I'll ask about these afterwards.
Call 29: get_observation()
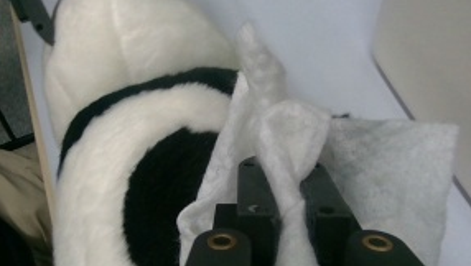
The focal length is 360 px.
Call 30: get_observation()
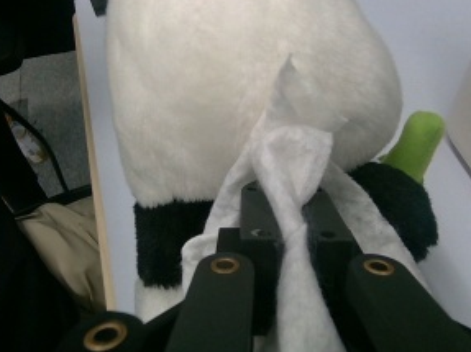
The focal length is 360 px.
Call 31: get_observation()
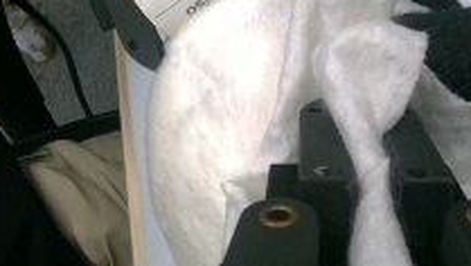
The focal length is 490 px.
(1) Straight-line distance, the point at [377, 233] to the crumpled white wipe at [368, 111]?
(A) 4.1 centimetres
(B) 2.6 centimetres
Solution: (B) 2.6 centimetres
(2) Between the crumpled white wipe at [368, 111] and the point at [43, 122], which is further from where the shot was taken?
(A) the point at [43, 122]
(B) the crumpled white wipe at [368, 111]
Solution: (A) the point at [43, 122]
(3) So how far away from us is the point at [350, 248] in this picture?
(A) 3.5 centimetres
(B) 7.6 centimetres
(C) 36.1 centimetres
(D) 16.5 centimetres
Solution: (B) 7.6 centimetres
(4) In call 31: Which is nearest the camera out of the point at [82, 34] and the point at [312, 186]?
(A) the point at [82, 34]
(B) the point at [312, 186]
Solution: (B) the point at [312, 186]
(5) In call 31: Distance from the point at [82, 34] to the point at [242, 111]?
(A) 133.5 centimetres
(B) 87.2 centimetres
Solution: (A) 133.5 centimetres
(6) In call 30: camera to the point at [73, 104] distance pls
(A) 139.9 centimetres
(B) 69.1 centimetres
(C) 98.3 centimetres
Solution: (A) 139.9 centimetres
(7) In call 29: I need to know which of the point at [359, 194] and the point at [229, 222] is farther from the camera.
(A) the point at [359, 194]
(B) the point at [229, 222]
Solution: (A) the point at [359, 194]
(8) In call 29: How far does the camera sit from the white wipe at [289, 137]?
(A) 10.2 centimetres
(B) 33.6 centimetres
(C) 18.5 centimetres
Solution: (A) 10.2 centimetres
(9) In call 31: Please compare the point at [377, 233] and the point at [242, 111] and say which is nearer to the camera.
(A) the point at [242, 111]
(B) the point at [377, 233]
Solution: (B) the point at [377, 233]
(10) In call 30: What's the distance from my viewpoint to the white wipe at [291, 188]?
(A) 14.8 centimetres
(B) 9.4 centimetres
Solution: (B) 9.4 centimetres
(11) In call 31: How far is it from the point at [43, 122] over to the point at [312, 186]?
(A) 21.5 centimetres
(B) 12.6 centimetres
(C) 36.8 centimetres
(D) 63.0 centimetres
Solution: (D) 63.0 centimetres
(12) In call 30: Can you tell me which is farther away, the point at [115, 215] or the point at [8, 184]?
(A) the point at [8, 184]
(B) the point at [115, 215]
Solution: (A) the point at [8, 184]
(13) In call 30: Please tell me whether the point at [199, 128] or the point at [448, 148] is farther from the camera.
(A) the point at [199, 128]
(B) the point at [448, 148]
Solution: (B) the point at [448, 148]
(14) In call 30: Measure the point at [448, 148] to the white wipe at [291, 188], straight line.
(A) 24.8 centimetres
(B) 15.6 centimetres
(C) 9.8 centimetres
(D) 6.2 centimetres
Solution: (A) 24.8 centimetres
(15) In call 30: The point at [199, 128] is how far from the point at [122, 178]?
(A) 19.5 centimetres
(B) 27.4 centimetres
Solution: (A) 19.5 centimetres
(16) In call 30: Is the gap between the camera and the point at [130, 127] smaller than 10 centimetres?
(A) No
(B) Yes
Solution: (A) No
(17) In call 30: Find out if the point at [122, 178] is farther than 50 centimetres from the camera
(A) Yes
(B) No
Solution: (B) No
